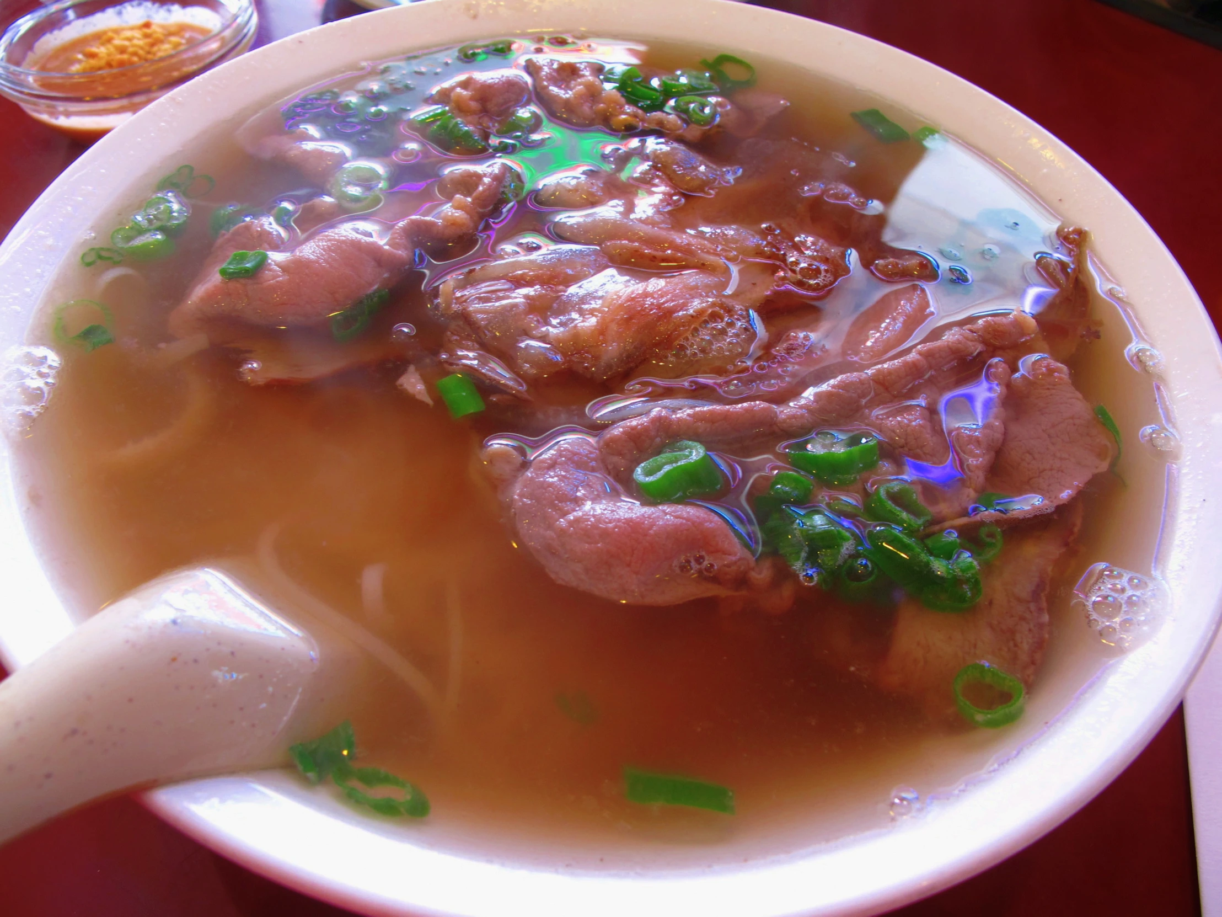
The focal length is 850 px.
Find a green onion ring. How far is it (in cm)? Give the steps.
Location: (996, 682)
Endpoints: (958, 674), (1018, 716)
Span in the image = sqrt((1018 - 958)^2 + (716 - 674)^2) = 73 px
Actual span ≈ 1.1 cm
Depth = focal length * actual span / span in the image = 850 * 1.1 / 73 = 12.8 cm
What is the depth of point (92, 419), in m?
0.149
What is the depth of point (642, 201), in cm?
18.8
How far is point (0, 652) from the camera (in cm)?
11.3
